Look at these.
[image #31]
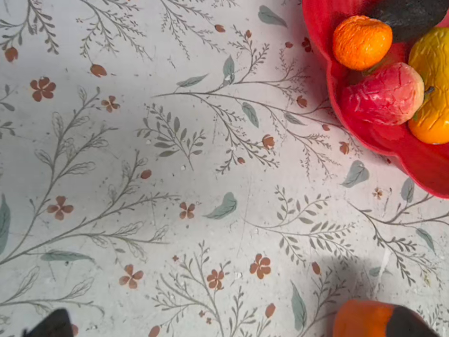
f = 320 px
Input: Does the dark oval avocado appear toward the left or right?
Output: Right
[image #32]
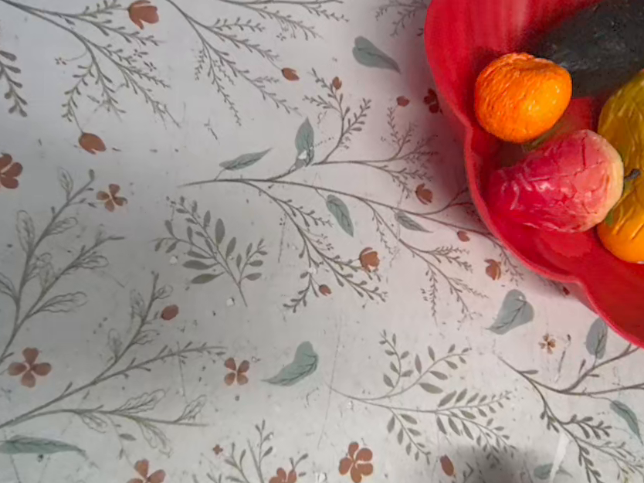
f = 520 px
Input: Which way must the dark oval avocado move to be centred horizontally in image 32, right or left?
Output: Left
